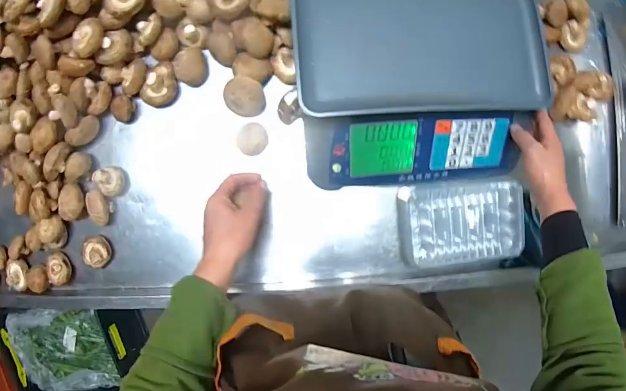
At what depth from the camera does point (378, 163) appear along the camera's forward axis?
53.0 cm

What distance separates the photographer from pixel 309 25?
448 mm

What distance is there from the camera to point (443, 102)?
457mm

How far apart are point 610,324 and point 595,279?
54mm

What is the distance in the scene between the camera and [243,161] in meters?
2.09

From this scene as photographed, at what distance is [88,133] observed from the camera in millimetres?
531

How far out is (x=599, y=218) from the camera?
61.0 centimetres

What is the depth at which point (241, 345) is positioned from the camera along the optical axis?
43.8 cm

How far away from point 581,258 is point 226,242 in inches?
15.61

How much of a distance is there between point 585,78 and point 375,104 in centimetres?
39.1

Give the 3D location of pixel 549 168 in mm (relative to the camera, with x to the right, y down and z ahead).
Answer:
(281, -38, 411)

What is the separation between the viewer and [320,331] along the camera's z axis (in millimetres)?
390

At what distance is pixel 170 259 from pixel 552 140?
571 millimetres

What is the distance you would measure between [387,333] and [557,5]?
573mm

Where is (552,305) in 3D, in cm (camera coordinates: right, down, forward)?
(25.8, 11.7, 35.7)

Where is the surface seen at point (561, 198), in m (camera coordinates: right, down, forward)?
(0.294, -0.002, 0.402)

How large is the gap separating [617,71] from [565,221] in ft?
1.30

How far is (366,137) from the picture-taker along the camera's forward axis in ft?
1.65
